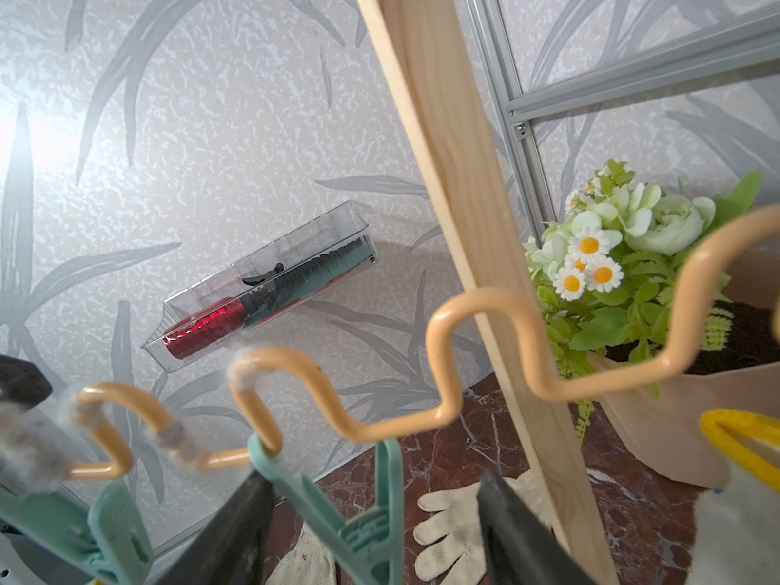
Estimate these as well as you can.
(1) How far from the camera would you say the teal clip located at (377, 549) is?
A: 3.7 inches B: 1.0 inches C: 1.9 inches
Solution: A
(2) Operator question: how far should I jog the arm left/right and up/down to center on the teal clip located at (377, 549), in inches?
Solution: Right by 0.0 inches / down by 0.6 inches
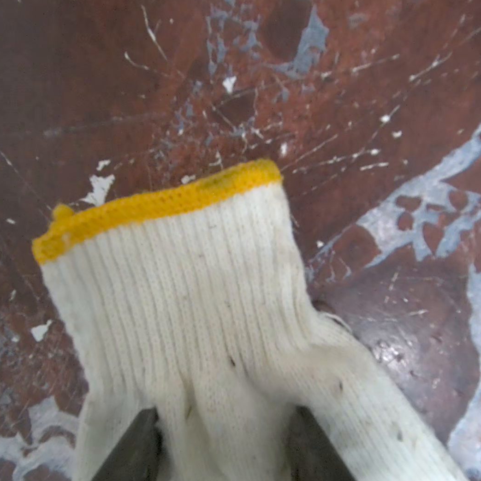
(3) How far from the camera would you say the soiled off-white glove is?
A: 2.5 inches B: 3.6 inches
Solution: B
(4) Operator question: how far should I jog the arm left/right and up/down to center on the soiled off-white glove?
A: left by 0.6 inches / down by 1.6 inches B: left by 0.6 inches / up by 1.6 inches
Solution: B
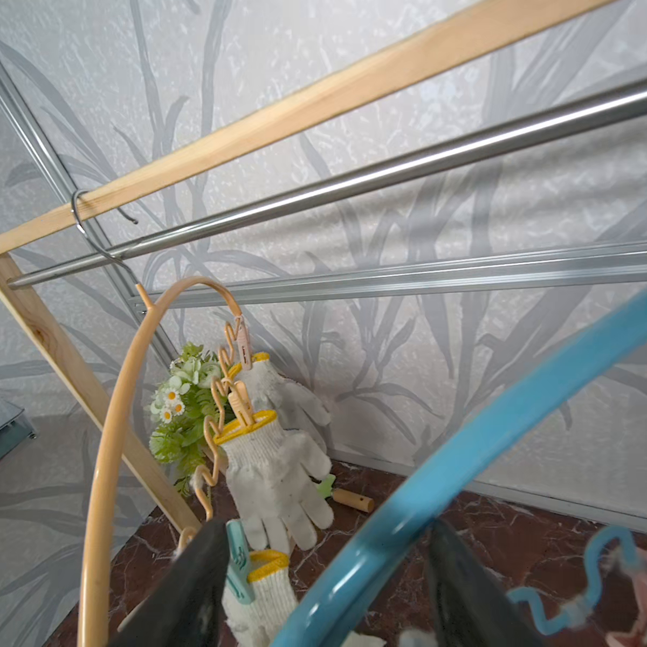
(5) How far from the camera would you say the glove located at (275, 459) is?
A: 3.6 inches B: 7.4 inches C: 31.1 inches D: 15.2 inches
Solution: D
